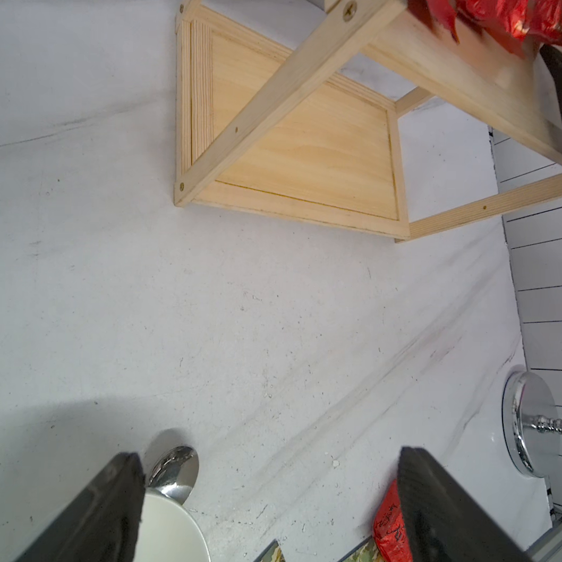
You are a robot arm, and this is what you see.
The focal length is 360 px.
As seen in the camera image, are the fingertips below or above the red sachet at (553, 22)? Below.
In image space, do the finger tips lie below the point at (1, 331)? Yes.
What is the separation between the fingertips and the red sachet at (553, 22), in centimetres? About 27.8 cm.
